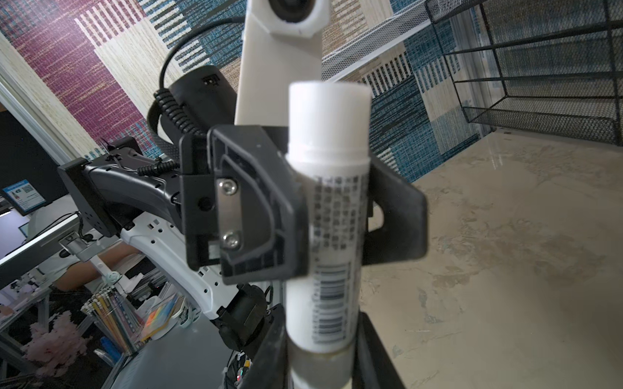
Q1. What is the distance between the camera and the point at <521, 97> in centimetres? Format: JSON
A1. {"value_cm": 58.6}

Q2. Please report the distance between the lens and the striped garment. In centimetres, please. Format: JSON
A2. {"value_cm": null}

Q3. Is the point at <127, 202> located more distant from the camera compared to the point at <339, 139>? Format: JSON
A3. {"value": true}

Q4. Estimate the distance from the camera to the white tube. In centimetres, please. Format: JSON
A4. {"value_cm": 6.5}

